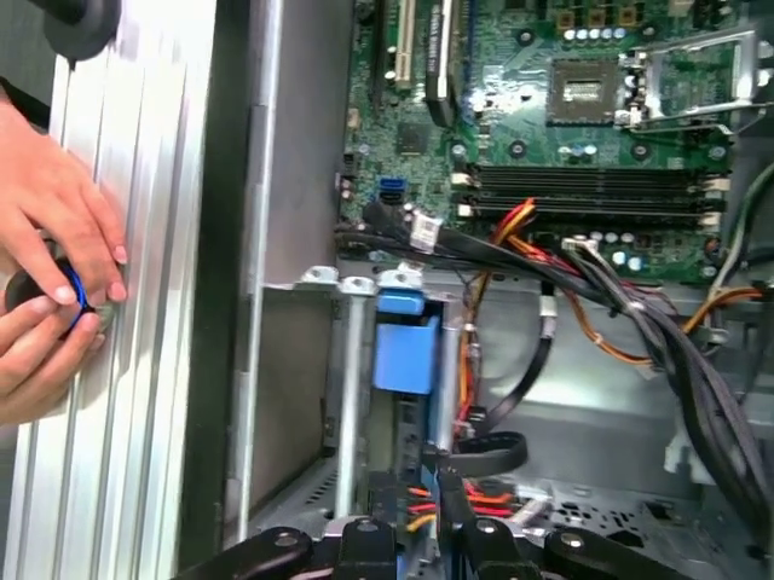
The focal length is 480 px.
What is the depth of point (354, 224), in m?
0.34
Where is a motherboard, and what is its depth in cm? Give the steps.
Location: (584, 108)
Edge pixels: (348, 109), (732, 146)
Apparent size = sqrt((732 - 348)^2 + (146 - 109)^2) = 386 px
Physical size ≈ 24.5 cm
Depth = focal length * physical size / apparent size = 480 * 24.5 / 386 = 30.5 cm
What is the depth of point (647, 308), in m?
0.24
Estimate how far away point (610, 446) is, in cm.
31.9
